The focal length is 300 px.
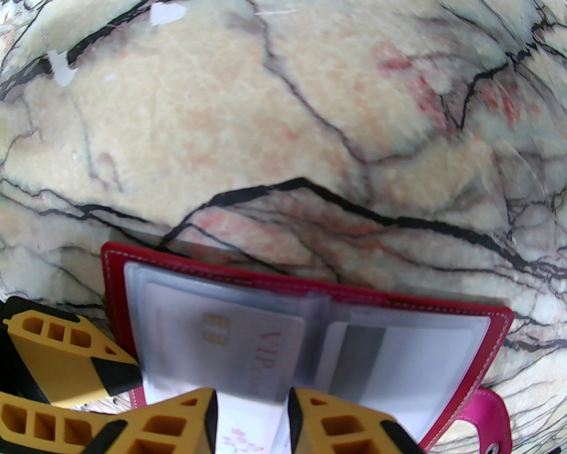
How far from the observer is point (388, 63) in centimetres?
7.0

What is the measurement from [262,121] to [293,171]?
0.017 meters

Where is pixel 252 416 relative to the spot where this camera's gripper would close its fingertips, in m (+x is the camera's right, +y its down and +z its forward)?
(-0.004, 0.025, 0.009)

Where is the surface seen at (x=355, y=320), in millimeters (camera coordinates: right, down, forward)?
(30, 27, 83)

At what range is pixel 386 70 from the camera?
71 mm

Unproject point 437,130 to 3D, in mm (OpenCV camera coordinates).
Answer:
(54, -29, 71)

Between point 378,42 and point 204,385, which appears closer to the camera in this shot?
point 378,42

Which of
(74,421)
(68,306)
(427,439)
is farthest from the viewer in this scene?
(68,306)

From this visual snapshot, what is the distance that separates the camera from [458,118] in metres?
0.069

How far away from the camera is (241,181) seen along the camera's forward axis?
89mm

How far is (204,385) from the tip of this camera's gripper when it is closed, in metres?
0.026

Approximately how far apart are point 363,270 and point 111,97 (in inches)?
4.19

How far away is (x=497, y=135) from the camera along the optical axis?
0.066 meters

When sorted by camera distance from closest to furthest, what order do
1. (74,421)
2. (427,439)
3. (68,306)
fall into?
(74,421) < (427,439) < (68,306)

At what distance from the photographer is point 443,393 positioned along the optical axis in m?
0.082

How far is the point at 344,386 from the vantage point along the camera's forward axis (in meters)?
0.088

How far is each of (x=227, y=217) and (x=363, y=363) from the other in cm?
6.5

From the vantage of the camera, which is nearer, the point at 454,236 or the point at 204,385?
the point at 454,236

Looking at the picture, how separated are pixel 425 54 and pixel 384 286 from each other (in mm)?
75

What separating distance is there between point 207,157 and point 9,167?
12.5 cm

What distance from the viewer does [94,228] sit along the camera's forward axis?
10.8 centimetres

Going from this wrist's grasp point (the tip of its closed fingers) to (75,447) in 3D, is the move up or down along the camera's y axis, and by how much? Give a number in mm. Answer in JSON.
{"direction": "down", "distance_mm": 18}

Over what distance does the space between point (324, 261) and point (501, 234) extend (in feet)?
0.212

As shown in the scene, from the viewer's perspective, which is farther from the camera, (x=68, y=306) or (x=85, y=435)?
(x=68, y=306)

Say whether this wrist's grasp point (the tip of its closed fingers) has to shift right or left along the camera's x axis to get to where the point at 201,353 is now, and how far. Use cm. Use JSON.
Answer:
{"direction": "left", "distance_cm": 2.1}

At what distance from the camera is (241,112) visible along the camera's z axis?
3.31 inches

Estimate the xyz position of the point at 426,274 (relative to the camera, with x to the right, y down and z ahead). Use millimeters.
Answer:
(54, 14, 82)
